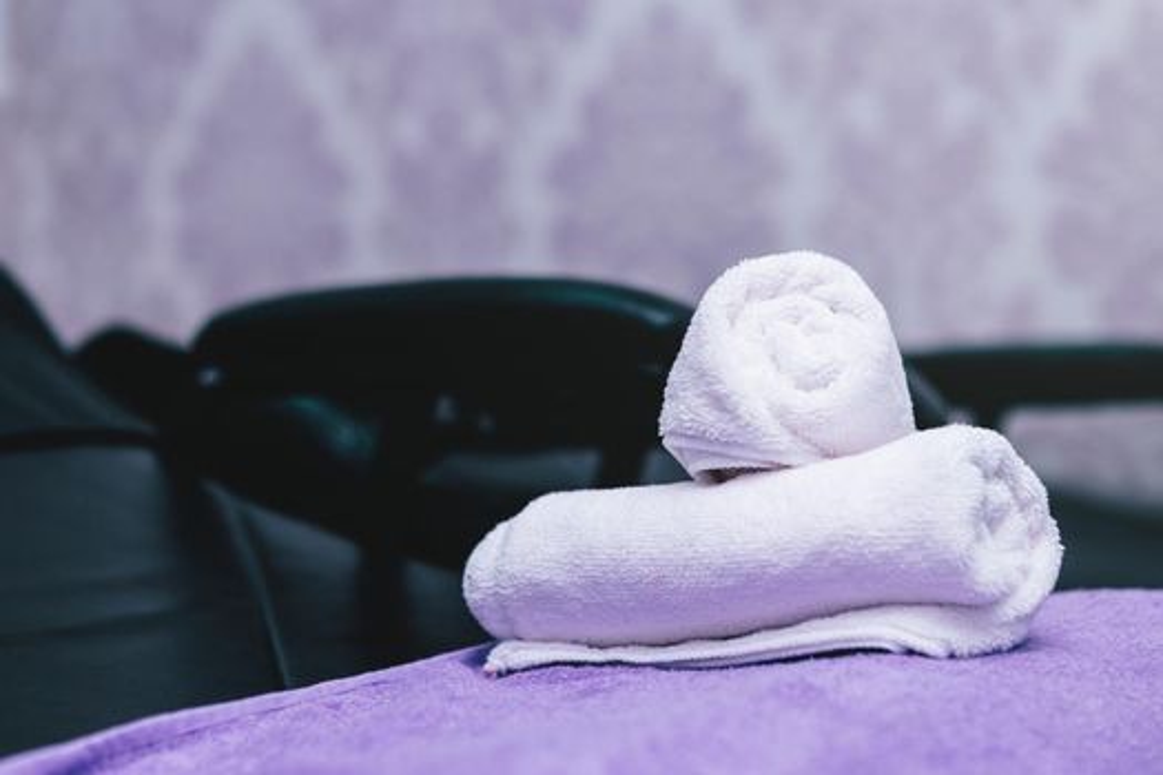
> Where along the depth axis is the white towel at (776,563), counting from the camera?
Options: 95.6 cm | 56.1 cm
95.6 cm
